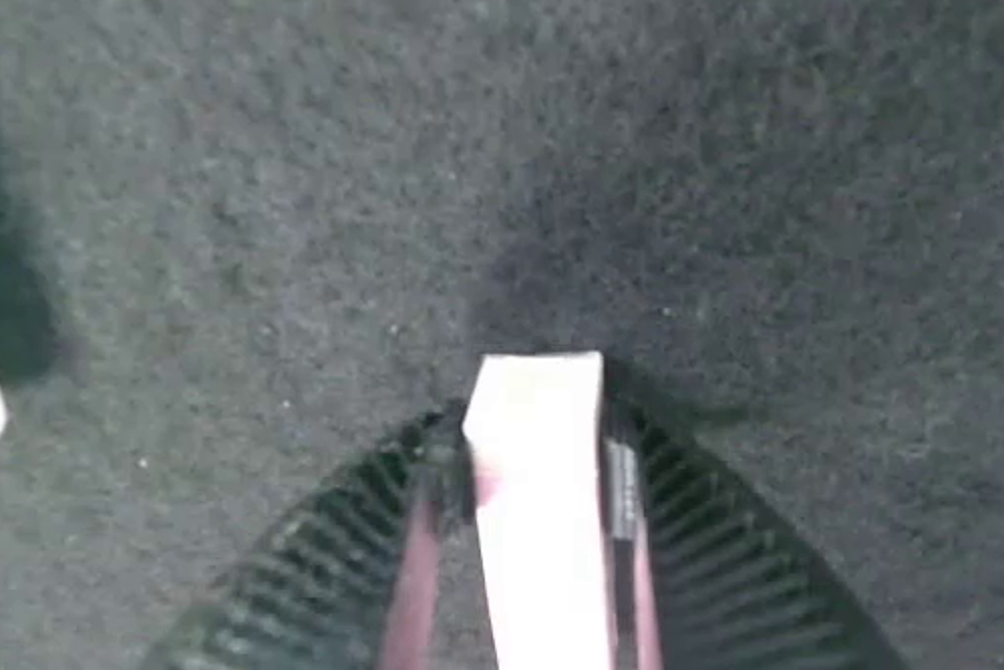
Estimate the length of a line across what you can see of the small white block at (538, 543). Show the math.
True span ≈ 1.8 cm
Edges: (479, 545), (604, 541)
Apparent span = √((604 - 479)² + (545 - 541)²) = 125 px
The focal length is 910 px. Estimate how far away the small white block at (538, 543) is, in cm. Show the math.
Distance = focal length · true span / apparent span = 910 · 1.8 / 125 = 13.1 cm
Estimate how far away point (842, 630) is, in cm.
9.0
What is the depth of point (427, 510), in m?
0.111
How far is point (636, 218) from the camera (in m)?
0.109
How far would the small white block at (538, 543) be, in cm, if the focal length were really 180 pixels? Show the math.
Distance = focal length · true span / apparent span = 180 · 1.8 / 125 = 2.6 cm
